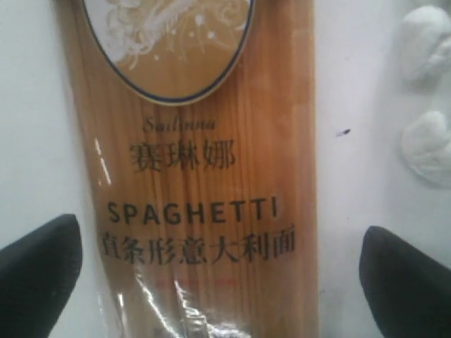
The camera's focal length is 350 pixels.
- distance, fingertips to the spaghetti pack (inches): 1.0
